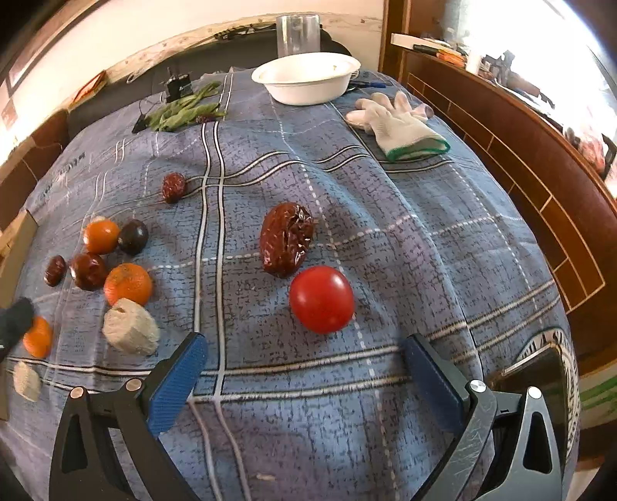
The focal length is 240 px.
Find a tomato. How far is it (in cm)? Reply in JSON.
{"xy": [322, 300], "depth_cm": 10.1}
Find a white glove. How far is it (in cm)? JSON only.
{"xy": [397, 123], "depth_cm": 19.2}
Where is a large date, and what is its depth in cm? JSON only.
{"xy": [286, 239], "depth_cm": 12.2}
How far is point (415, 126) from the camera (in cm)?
18.2
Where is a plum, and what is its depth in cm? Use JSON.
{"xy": [133, 237], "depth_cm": 13.6}
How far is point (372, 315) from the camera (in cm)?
11.5
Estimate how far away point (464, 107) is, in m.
0.402
